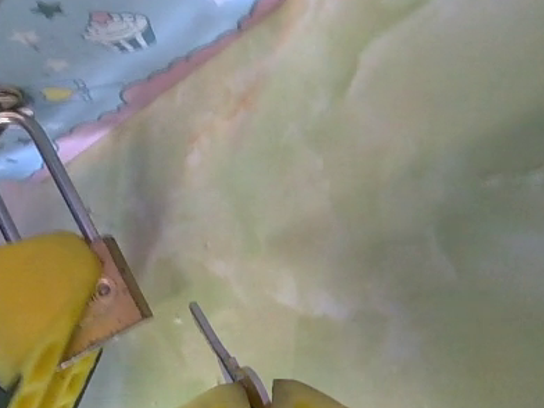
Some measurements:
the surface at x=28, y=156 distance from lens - 0.190 m
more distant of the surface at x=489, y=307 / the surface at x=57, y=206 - The surface at x=57, y=206
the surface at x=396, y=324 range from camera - 0.107 m
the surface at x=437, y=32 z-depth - 0.102 m
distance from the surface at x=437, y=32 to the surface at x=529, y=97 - 0.022 m
